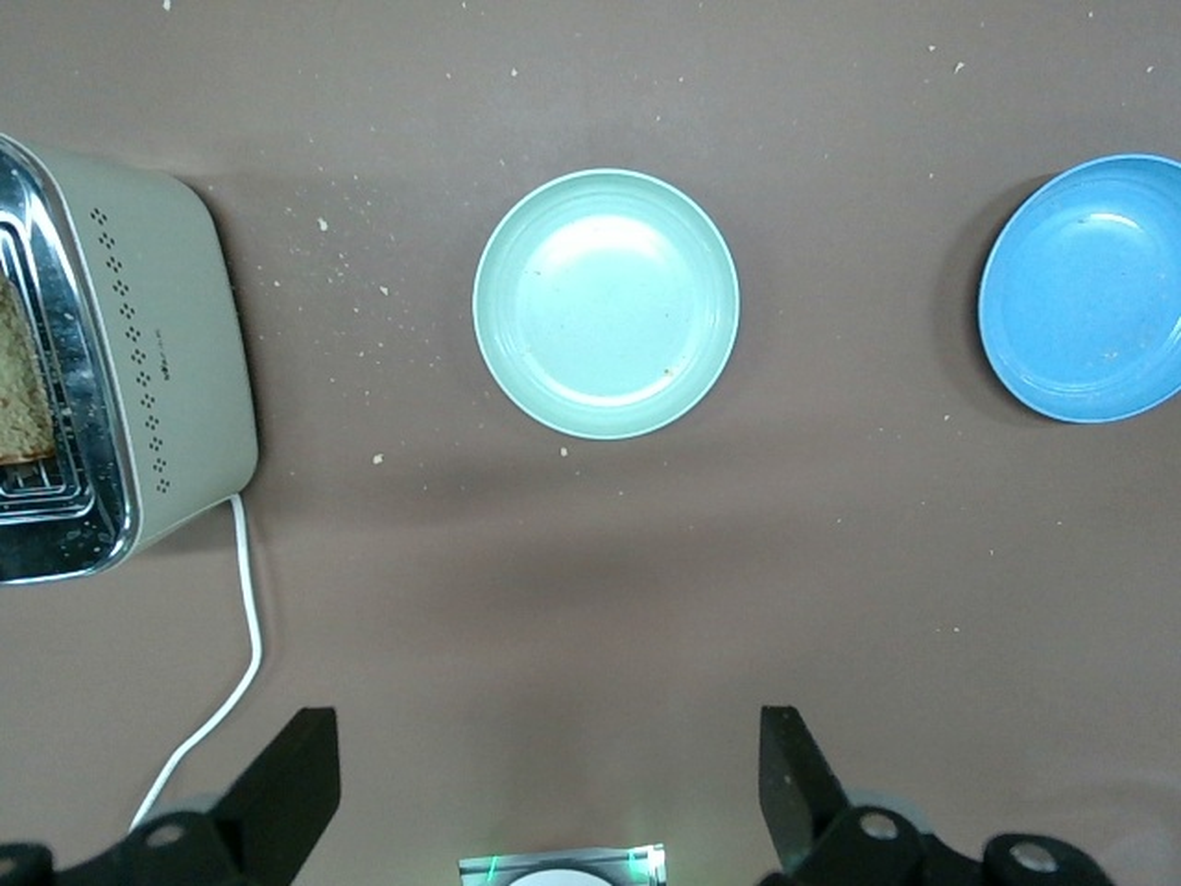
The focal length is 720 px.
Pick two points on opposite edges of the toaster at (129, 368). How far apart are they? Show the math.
Real size ≈ 24.1 cm
Edge pixels: (129, 168), (129, 554)
Size in pixels = 554 - 168 = 386 px
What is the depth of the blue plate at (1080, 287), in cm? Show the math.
Real size ≈ 19.1 cm
Edge pixels: (1079, 167), (1079, 421)
Size in pixels = 421 - 167 = 254 px
Distance from the camera = focal length × real size / size in pixels = 720 × 19.1 / 254 = 54.1 cm
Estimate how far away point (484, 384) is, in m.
0.568
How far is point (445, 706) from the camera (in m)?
0.636
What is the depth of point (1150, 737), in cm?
65.2
